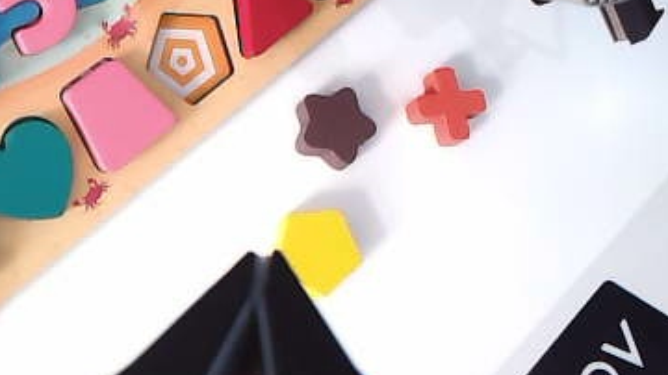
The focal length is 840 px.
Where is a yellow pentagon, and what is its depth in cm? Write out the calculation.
Location: (320, 245)
Endpoints: (295, 211), (345, 279)
Apparent size = √((345 - 295)² + (279 - 211)²) = 84 px
Actual size ≈ 3.0 cm
Depth = focal length · actual size / apparent size = 840 · 3.0 / 84 = 30.0 cm
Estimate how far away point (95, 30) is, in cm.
28.4
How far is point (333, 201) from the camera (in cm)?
32.5
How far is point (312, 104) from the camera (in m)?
0.317
